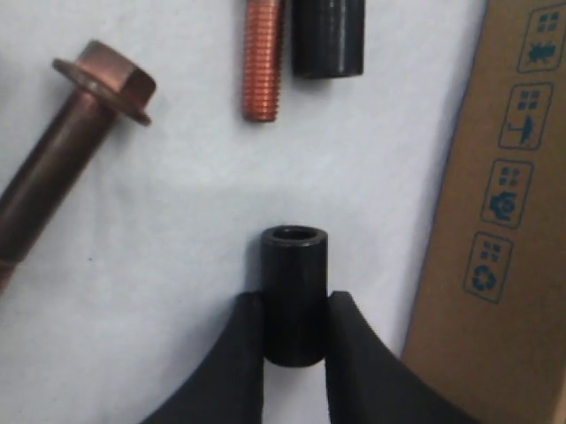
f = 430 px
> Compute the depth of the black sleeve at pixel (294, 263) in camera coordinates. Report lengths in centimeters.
About 10.6cm.
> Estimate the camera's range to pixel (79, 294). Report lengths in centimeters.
The depth is 10.2cm.
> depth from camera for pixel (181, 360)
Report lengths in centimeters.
I'd say 11.7cm.
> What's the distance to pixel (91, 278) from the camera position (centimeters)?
10.2cm.
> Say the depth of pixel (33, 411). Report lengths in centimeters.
Looks like 10.2cm.
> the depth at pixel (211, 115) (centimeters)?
Around 10.6cm.
